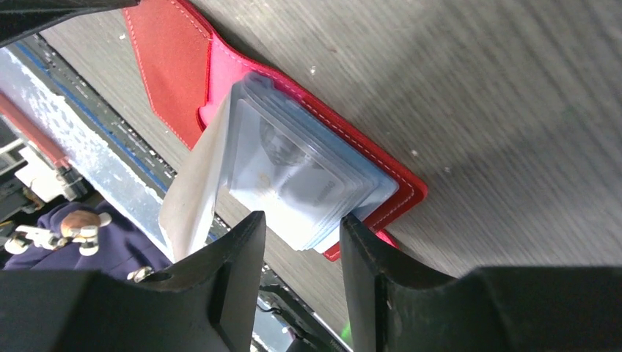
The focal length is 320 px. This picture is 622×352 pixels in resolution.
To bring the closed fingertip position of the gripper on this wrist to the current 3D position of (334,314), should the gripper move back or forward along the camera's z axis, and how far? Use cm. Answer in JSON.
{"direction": "forward", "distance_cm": 13.6}

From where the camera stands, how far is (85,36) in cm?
20.6

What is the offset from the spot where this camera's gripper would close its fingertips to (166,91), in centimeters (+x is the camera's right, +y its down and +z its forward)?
(-7.7, -6.9, 3.1)

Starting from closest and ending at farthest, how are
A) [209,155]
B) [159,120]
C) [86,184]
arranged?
[209,155]
[159,120]
[86,184]

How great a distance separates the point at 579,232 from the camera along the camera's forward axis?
90mm

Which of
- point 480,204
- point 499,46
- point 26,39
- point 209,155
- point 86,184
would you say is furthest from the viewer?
point 86,184

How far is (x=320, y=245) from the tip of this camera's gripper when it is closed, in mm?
18

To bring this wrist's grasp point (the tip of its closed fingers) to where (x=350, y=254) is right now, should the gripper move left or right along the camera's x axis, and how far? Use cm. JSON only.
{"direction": "right", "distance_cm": 1.8}

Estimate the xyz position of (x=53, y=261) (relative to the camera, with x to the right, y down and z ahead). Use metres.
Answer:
(-0.759, 0.243, 0.937)

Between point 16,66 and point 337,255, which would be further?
point 16,66

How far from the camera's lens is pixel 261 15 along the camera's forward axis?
10.7 cm

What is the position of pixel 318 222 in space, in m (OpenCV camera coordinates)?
(0.005, 0.018, 0.138)

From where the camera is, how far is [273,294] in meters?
0.34

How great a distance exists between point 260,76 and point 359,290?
85 millimetres

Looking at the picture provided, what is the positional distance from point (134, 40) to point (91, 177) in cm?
62.7

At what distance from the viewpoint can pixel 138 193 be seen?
445 millimetres

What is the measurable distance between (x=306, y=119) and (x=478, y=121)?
2.33 inches

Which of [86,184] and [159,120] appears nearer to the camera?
[159,120]

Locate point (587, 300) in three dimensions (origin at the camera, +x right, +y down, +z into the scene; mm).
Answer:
(29, 12, 32)

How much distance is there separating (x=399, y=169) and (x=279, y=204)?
5.7 cm

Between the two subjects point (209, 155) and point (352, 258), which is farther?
point (209, 155)

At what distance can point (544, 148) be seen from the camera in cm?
8.1

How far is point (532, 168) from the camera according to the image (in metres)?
0.09

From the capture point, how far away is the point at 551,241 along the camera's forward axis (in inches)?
3.86

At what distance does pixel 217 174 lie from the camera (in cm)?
13.7

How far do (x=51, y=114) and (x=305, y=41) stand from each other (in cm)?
49.8

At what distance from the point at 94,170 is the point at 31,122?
0.21 metres
